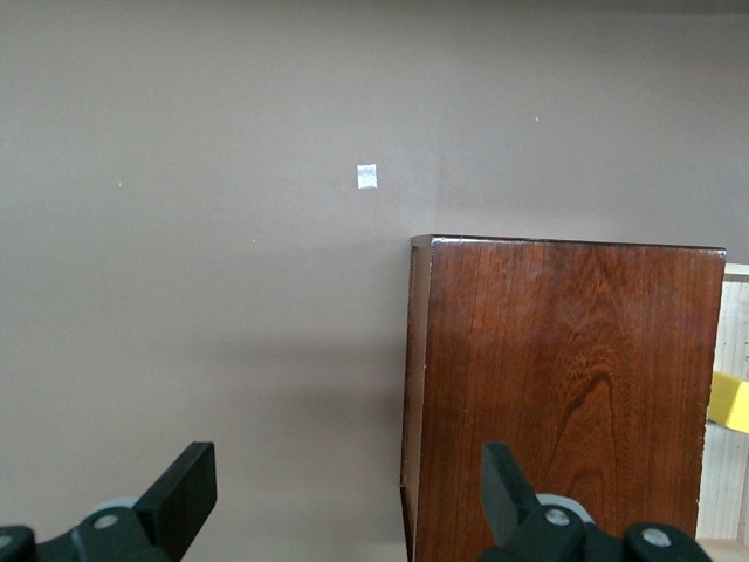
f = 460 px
is the box at (563, 388) left of the jaws
(Y/N) -> N.
